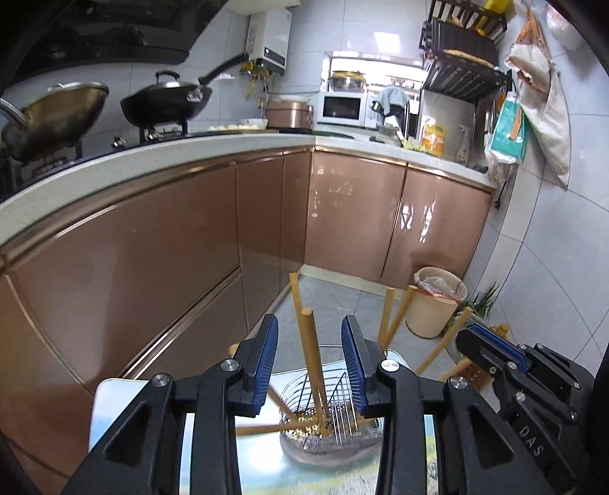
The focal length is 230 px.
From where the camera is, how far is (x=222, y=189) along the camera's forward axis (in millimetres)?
532

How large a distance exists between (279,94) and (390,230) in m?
1.245

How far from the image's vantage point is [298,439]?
0.679 ft

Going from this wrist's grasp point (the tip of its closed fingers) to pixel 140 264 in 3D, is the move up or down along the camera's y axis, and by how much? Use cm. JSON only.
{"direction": "up", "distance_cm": 2.6}

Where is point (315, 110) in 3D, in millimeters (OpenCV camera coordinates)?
(47, -1032, 1390)

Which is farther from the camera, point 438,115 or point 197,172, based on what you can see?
point 438,115

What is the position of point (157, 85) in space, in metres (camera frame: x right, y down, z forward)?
(-0.431, -0.494, 0.421)

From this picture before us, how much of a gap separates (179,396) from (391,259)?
119.6 centimetres

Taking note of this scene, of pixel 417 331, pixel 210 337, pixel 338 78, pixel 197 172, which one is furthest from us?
pixel 338 78

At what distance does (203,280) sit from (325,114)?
4.554 ft

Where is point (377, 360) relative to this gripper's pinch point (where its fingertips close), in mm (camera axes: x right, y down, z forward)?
(27, 5, -46)

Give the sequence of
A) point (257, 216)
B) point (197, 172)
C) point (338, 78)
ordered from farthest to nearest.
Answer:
point (338, 78), point (257, 216), point (197, 172)

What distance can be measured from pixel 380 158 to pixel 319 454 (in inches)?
41.62

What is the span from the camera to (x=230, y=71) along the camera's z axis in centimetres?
97.9

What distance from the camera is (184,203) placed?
16.67 inches

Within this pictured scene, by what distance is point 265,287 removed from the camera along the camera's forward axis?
0.933 meters

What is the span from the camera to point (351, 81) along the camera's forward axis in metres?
1.237

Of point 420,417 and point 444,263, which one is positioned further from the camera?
point 444,263

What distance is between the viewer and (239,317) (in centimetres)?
77.3

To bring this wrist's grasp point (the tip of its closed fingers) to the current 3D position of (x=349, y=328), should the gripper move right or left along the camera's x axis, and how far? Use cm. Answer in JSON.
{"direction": "right", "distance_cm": 2.0}

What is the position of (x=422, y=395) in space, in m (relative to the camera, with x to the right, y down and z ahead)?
(0.039, 0.047, 0.064)

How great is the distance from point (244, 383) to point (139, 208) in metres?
0.390

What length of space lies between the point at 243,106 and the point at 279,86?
377mm

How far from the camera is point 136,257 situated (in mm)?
339

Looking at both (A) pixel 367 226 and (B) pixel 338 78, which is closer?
(A) pixel 367 226

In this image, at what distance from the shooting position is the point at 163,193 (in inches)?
14.35

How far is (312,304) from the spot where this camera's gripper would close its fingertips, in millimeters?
1093
